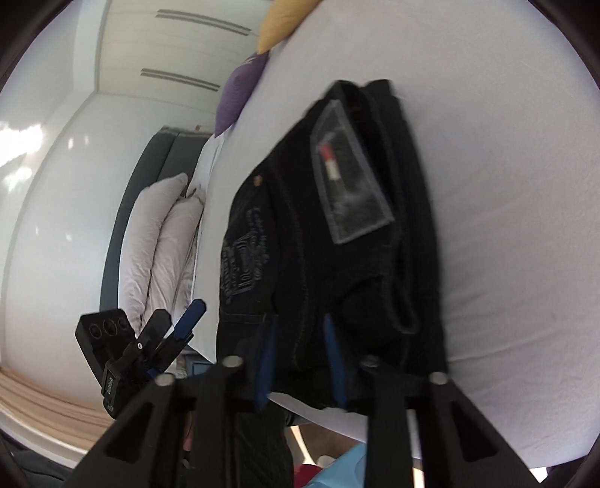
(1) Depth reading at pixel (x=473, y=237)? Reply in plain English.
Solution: Pixel (x=473, y=237) has a depth from the camera of 8.8cm.
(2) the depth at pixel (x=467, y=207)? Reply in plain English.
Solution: Measured from the camera, pixel (x=467, y=207) is 9.2cm away.
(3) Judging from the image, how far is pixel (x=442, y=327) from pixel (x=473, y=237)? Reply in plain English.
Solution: Pixel (x=473, y=237) lies at a distance from pixel (x=442, y=327) of about 4.7cm.
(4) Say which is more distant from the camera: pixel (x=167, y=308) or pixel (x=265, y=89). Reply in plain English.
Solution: Of pixel (x=167, y=308) and pixel (x=265, y=89), the one farther from the camera is pixel (x=167, y=308).
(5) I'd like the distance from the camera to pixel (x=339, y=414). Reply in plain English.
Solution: Relative to the camera, pixel (x=339, y=414) sits at a depth of 14.1cm.
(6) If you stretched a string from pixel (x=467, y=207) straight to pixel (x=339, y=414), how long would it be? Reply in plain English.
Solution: As the crow flies, pixel (x=467, y=207) to pixel (x=339, y=414) is 15.9cm.
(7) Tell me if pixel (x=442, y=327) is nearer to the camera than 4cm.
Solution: No
